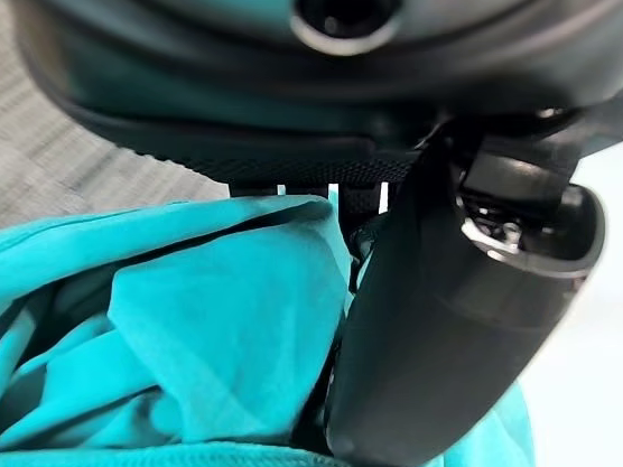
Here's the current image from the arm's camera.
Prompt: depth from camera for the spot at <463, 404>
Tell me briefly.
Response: Depth: 66 mm.

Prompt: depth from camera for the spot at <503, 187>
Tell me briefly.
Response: Depth: 57 mm.

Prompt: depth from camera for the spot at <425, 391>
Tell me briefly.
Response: Depth: 66 mm.

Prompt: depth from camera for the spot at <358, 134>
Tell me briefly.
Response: Depth: 64 mm.

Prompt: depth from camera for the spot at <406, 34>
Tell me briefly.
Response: Depth: 49 mm.

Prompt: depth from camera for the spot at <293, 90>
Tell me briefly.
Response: Depth: 54 mm.

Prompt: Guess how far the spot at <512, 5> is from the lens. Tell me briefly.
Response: The depth is 46 mm.

